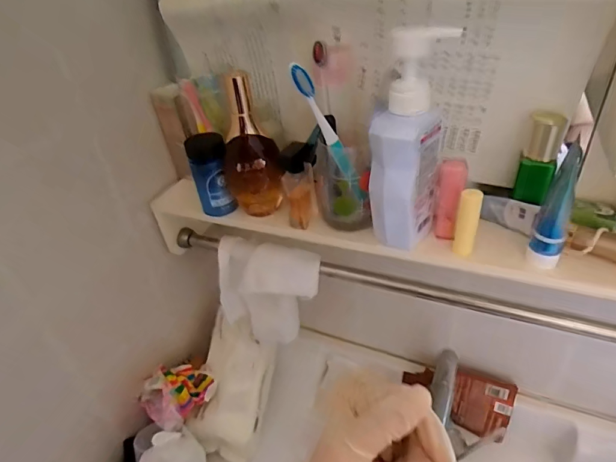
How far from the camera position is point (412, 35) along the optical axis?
1.045 feet

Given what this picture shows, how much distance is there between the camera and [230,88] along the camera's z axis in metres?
0.411

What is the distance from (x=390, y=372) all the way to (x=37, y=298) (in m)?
0.541

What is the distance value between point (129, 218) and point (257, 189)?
0.596 ft

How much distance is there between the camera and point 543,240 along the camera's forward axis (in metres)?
0.355

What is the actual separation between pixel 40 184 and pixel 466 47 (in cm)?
40.2

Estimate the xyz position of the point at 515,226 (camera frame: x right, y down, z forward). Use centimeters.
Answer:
(22.1, -0.5, 41.9)

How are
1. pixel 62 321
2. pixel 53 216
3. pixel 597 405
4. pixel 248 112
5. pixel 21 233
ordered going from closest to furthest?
pixel 21 233 → pixel 53 216 → pixel 248 112 → pixel 62 321 → pixel 597 405

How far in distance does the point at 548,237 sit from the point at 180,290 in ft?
1.828

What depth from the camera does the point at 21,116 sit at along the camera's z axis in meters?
0.270

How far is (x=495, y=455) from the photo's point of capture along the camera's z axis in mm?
605

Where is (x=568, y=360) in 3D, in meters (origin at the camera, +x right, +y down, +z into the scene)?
(0.364, 0.180, 0.548)

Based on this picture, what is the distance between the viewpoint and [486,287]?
1.746 feet

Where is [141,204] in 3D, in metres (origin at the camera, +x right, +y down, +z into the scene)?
(-0.228, -0.036, 0.538)

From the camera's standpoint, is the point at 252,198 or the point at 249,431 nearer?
the point at 252,198

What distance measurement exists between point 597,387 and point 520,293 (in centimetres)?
18.1

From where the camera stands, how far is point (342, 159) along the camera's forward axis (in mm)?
402

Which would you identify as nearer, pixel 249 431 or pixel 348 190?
pixel 348 190

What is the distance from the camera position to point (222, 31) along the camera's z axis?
18.54 inches

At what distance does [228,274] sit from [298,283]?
111mm

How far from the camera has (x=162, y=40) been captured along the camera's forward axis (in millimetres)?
535

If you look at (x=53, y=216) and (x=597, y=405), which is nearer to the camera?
(x=53, y=216)

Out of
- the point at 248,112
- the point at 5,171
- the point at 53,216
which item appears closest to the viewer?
the point at 5,171
